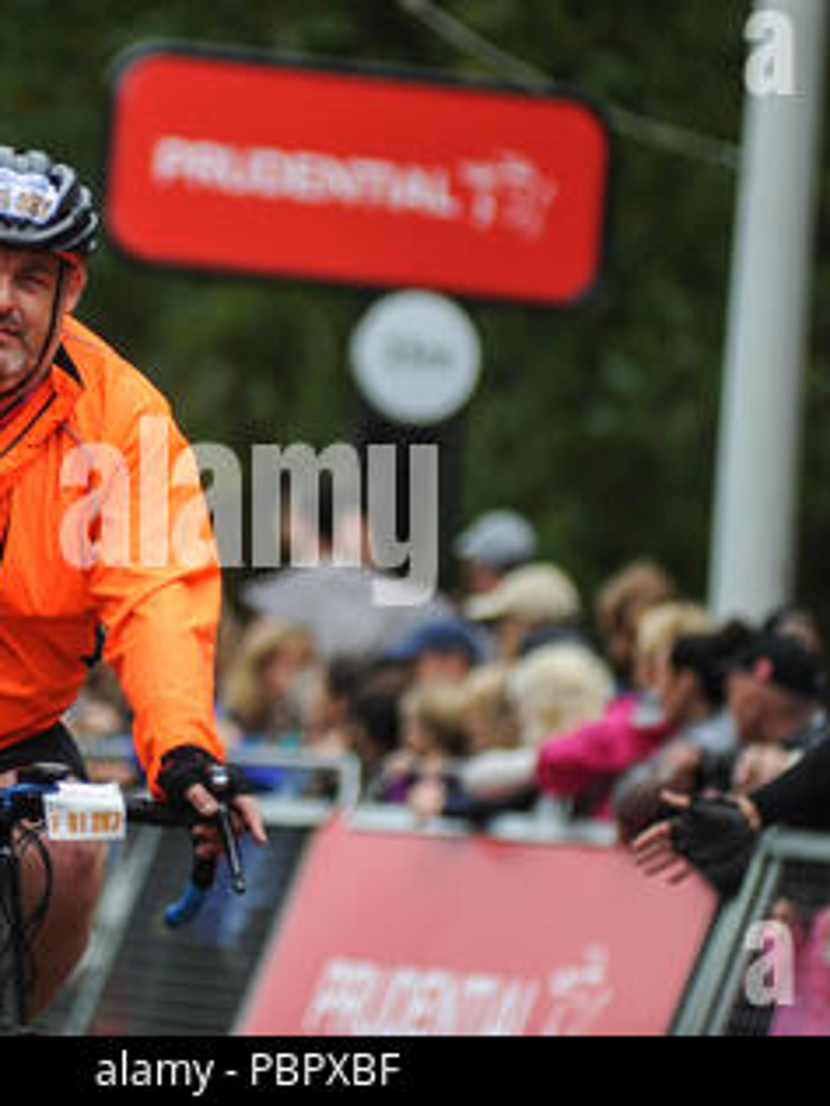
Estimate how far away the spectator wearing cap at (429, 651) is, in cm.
2112.5
